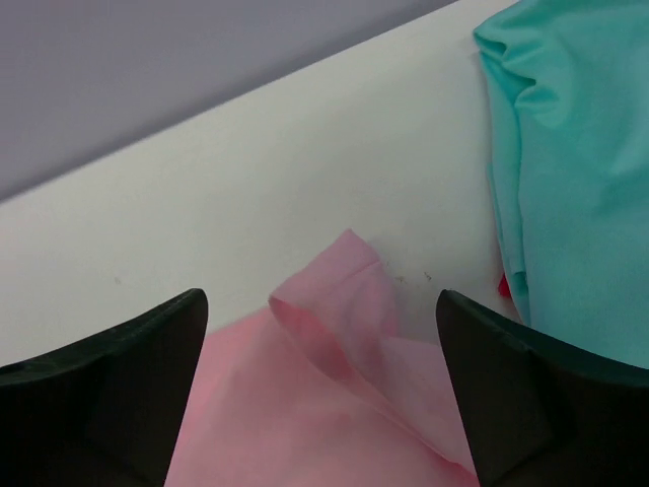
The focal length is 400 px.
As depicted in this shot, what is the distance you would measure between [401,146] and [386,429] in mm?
172

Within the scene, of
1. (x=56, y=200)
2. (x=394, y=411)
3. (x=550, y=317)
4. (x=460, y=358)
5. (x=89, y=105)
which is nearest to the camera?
(x=460, y=358)

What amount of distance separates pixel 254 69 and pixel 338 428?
0.239 metres

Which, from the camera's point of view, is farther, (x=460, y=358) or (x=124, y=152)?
(x=124, y=152)

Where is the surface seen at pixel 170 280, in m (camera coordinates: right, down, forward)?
(-0.096, 0.024, 0.251)

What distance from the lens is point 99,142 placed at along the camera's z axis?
279mm

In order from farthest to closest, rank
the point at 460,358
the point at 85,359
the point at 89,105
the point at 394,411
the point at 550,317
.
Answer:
the point at 89,105
the point at 394,411
the point at 550,317
the point at 460,358
the point at 85,359

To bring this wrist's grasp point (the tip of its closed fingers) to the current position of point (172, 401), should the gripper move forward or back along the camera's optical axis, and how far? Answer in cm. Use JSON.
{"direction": "back", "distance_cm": 3.1}

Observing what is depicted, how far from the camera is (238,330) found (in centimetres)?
23.9

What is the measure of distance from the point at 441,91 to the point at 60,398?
0.272 meters

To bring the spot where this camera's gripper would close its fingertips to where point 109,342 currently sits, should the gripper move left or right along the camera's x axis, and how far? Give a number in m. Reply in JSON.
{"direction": "left", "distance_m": 0.047}

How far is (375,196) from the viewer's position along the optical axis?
0.836 feet

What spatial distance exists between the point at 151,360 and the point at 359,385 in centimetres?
14.3

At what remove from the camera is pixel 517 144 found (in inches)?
8.69

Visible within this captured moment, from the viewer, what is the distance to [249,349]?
0.236m

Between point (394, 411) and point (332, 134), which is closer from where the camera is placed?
point (394, 411)

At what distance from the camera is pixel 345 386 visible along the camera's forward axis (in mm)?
223

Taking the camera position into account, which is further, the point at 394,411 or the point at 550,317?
the point at 394,411

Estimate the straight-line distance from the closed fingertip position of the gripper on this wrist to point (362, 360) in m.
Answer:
0.090

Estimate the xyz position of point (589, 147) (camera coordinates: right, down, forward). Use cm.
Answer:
(13.9, -4.9, 20.6)

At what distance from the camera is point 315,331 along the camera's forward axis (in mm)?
232

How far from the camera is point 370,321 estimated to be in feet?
0.755

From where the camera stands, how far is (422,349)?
0.224 meters

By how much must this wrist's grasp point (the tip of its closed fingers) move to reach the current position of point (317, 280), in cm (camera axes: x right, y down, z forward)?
(0.0, 0.4, 9.2)

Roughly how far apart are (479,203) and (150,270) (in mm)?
212

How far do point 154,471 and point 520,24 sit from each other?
11.25 inches

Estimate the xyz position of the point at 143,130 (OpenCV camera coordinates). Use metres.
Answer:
(-0.128, -0.080, 0.283)
